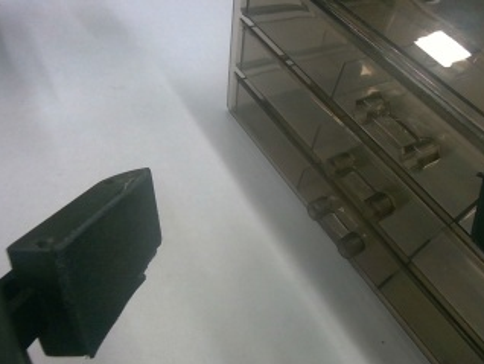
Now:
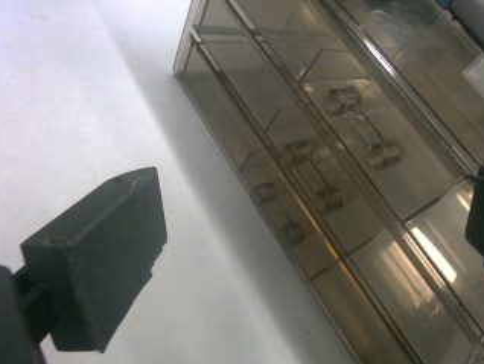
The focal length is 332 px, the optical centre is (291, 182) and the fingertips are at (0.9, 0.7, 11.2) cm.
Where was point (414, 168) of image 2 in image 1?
[461, 162]
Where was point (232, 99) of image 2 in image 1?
[278, 124]
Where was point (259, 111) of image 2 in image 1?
[303, 131]
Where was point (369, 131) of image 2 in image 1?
[401, 134]
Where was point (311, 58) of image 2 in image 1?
[338, 71]
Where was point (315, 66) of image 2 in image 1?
[343, 78]
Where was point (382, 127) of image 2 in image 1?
[417, 127]
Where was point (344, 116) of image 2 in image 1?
[374, 123]
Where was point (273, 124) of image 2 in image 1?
[316, 140]
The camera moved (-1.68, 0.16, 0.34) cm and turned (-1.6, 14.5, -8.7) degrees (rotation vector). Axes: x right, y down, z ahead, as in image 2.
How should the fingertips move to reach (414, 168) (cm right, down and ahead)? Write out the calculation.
In image 1: (461, 162)
Lens distortion: small
Corrected for the turn = (461, 162) rotated by (1.6, -14.5, 8.7) degrees = (367, 173)
Disparity in x = 367 - 414 = -47 px
Pixels from centre = 367 - 291 = 76 px
Depth = (focal length * move right - pixels from centre * move ahead) / disparity = (332 * (-1.68) - 76 * 0.34) / (-47) = (-557.76 - 25.84) / (-47) = -583.6 / (-47) = 12.4 cm
Right of the camera = (x - centre x) * depth / focal length = (414 - 291) * 12.4 / 332 = 4.6 cm
Down from the camera = (y - centre y) * depth / focal length = (168 - 182) * 12.4 / 332 = -0.5 cm
From the fingertips = (right, down, depth) - fingertips = (4.6, -0.5, 12.4) - (0.9, 0.7, 11.2) = (3.7, -1.2, 1.2) cm
Is that point where the fingertips would close? maybe
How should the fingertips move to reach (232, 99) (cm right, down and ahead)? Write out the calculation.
In image 1: (278, 124)
Lens distortion: small
Corrected for the turn = (278, 124) rotated by (1.6, -14.5, 8.7) degrees = (201, 104)
Disparity in x = 201 - 232 = -31 px
Pixels from centre = 201 - 291 = -90 px
Depth = (focal length * move right - pixels from centre * move ahead) / disparity = (332 * (-1.68) - (-90) * 0.34) / (-31) = (-557.76 - (-30.6)) / (-31) = -527.16 / (-31) = 17.0 cm
Right of the camera = (x - centre x) * depth / focal length = (232 - 291) * 17.0 / 332 = -3.0 cm
Down from the camera = (y - centre y) * depth / focal length = (99 - 182) * 17.0 / 332 = -4.2 cm
From the fingertips = (right, down, depth) - fingertips = (-3.0, -4.2, 17.0) - (0.9, 0.7, 11.2) = (-3.9, -4.9, 5.8) cm
Is that point where the fingertips would close? no
